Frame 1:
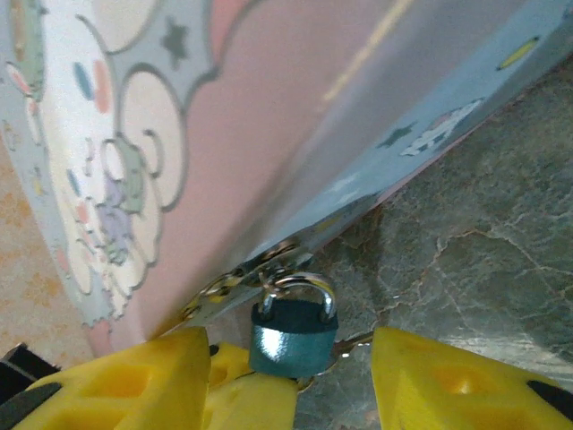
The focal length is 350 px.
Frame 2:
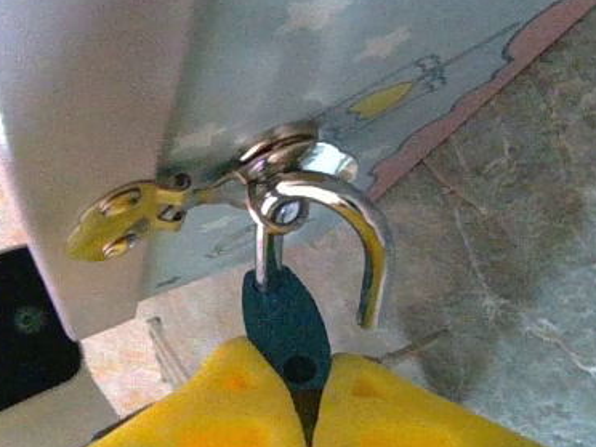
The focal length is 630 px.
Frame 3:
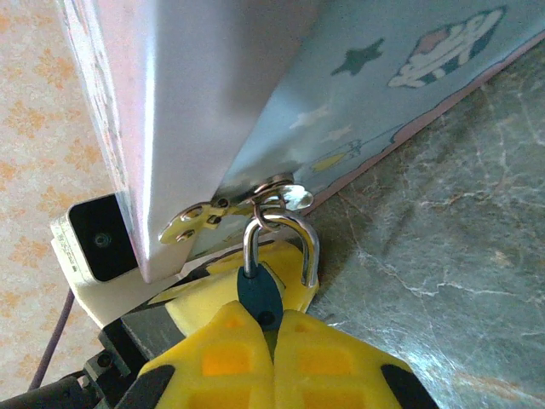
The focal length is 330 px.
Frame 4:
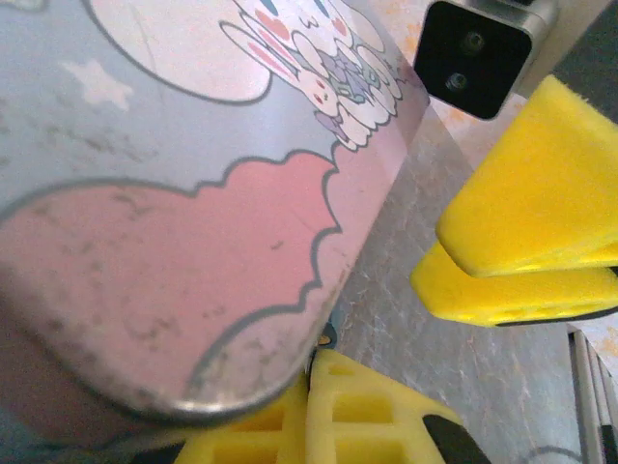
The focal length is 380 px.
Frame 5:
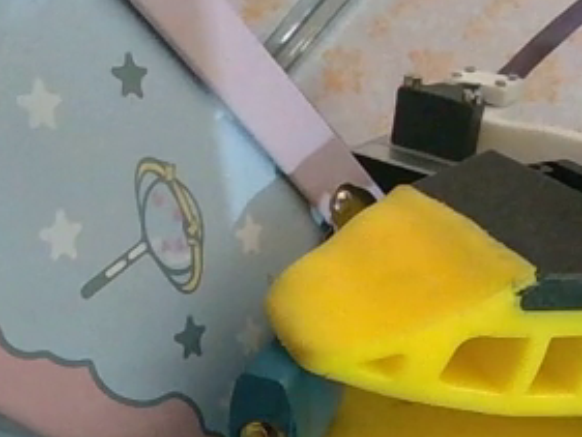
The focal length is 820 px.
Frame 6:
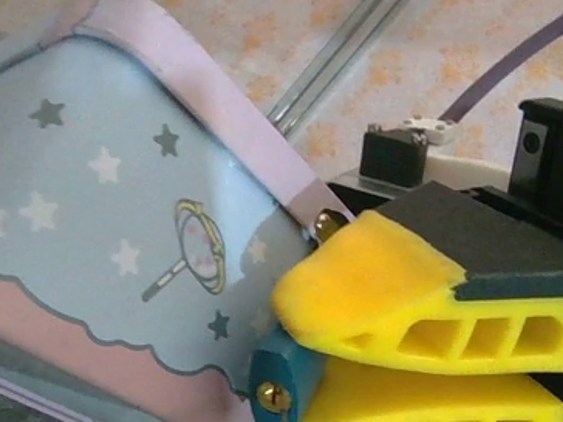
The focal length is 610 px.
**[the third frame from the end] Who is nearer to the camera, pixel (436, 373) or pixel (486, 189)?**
pixel (486, 189)

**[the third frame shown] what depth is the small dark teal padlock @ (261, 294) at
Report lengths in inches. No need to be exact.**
4

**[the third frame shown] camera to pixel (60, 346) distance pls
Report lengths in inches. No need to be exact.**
24

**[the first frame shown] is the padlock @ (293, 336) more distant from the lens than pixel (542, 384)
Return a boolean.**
true

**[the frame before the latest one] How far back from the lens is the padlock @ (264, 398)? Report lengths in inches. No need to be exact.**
5

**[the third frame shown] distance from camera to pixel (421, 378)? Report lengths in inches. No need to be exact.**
5

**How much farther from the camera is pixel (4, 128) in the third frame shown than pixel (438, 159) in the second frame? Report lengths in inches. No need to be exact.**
15

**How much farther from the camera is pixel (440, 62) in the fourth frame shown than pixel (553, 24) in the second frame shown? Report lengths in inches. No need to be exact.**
3

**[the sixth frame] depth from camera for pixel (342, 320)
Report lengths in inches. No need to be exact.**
5

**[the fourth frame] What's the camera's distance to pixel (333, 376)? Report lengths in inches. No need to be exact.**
3

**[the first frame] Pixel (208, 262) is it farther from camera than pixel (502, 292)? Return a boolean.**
false

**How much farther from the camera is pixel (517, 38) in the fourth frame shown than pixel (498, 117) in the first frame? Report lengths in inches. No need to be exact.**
2

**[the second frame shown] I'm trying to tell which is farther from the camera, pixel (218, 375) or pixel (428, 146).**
pixel (428, 146)

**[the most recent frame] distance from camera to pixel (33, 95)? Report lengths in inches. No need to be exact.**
5

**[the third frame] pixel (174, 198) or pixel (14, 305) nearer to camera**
pixel (174, 198)

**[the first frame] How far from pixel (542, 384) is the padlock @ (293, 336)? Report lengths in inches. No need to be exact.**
2

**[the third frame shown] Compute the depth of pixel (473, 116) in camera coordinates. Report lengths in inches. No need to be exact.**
3

